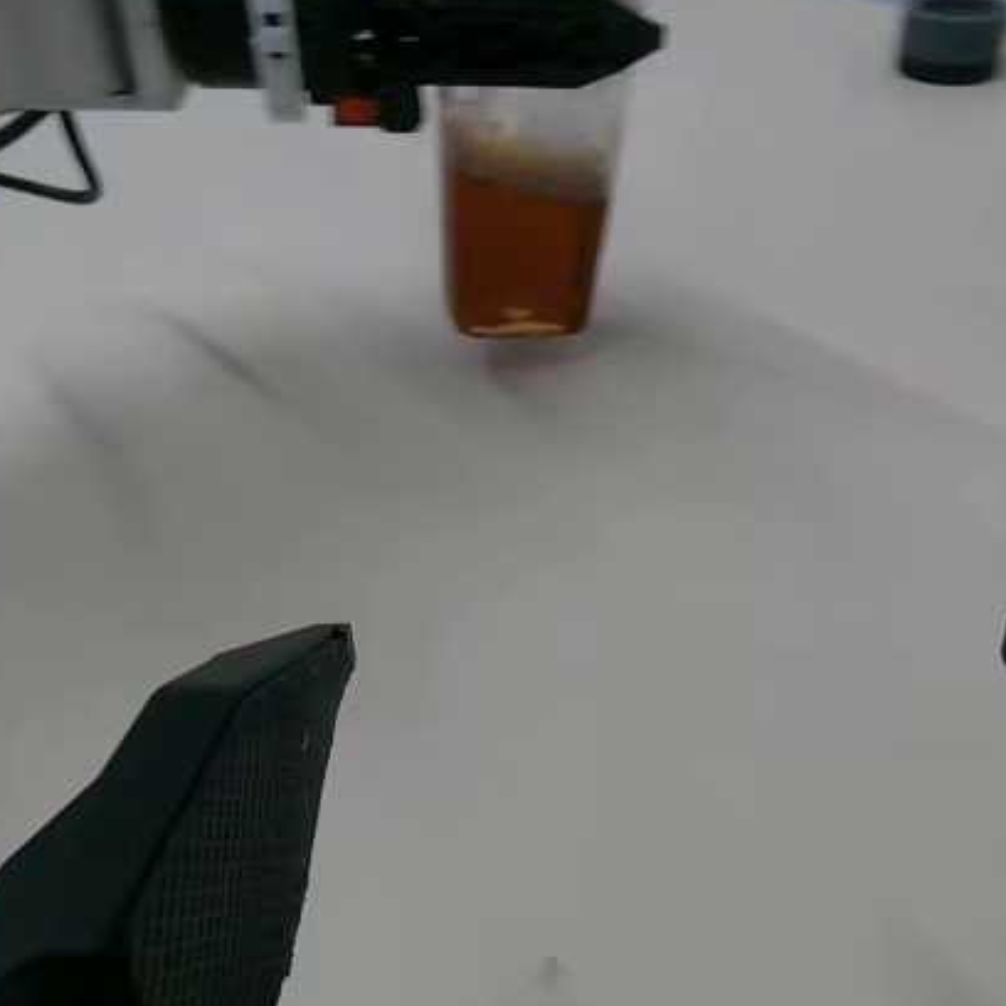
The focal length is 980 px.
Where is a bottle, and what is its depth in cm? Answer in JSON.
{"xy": [528, 154], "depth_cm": 30.7}
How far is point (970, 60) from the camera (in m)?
0.561
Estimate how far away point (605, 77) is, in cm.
29.1
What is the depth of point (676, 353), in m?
0.378
